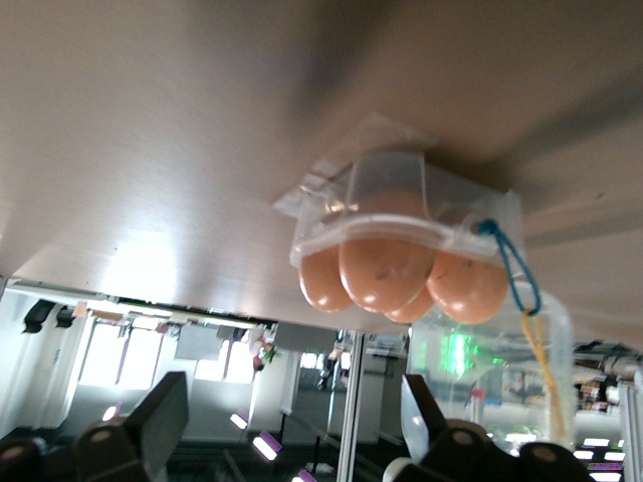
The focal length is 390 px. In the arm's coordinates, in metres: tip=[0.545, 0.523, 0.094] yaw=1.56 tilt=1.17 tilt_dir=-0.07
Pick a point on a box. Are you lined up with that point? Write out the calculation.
Box: at (332, 195)
Going straight down, the gripper lands at: (319, 229)
Offset right in the picture ≈ 0.003 m
Offset up in the picture ≈ -0.002 m
Picture right, in the arm's axes = (cos(yaw), sin(yaw)) = (cos(1.56), sin(1.56)) = (0.011, 1.000)
Picture up, in the arm's axes = (-sin(yaw), cos(yaw)) = (-1.000, 0.011)
Move = offset right × picture right + offset up × picture up = 0.003 × (0.011, 1.000) + (-0.002) × (-1.000, 0.011) = (0.002, 0.003) m
New position = tip + move = (0.545, 0.523) + (0.002, 0.003) = (0.547, 0.526) m
Length of the move = √(0.002² + 0.003²) = 0.004 m
Lined up (within 0.02 m)? 0.004 < 0.02, so yes
